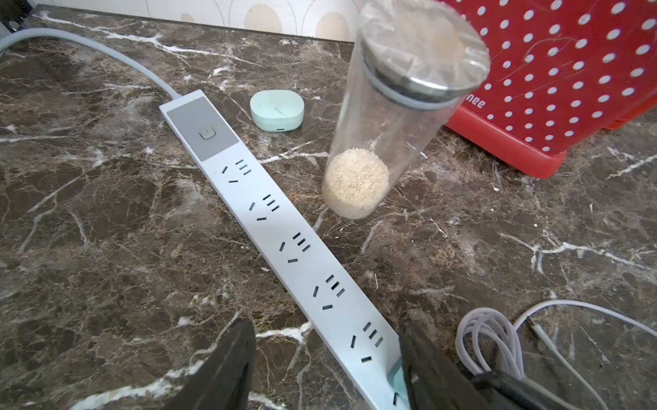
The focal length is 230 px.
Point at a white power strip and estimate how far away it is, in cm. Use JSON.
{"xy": [354, 330], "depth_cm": 16.8}
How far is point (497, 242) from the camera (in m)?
0.254
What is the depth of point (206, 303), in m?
0.187
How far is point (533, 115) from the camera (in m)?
0.244
